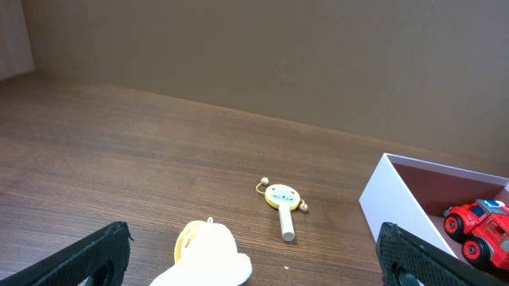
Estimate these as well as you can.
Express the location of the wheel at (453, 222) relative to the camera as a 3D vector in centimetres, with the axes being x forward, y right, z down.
[36.9, 28.5, 11.4]
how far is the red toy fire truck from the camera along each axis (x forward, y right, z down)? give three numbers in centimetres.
[33.8, 29.1, 10.5]
